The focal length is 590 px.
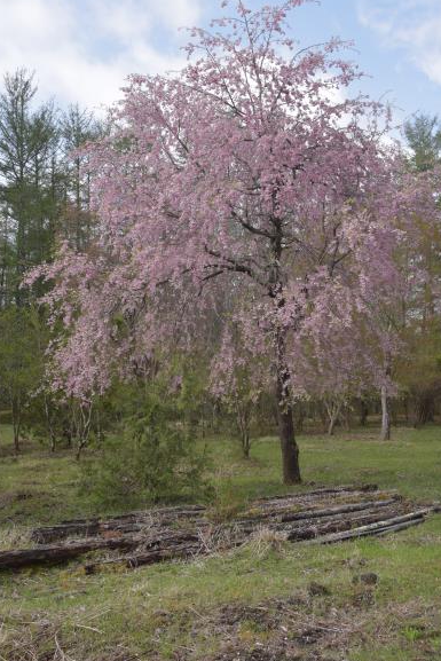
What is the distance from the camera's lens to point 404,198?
10719 millimetres

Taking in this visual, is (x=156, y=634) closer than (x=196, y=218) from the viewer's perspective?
Yes

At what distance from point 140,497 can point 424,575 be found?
5.85 metres

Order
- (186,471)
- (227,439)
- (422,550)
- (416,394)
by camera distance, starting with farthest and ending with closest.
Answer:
(416,394)
(227,439)
(186,471)
(422,550)

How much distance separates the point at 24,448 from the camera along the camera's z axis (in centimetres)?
2277

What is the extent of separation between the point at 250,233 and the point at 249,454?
333 inches

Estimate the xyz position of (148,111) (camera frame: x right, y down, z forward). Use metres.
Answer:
(-1.46, -4.44, 11.91)

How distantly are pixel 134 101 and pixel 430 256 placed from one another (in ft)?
48.0

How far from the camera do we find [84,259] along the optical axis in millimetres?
11985

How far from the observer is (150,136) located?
1190 cm

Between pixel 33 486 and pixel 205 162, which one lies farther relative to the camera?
pixel 33 486

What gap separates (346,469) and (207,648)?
11.4 meters

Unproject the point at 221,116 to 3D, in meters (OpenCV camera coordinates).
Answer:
(0.02, -4.11, 11.29)

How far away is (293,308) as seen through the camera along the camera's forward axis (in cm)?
974

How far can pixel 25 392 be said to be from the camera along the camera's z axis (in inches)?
816

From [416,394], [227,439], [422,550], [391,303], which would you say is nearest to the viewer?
[422,550]

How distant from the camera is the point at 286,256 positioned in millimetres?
12543

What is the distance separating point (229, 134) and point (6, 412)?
68.2ft

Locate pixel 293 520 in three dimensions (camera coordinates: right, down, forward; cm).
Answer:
(96, 249, 789)

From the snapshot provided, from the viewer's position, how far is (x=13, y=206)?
33.1 metres

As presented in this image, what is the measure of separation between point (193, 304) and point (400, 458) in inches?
318

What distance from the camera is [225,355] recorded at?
1184cm

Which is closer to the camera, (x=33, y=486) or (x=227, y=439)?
(x=33, y=486)
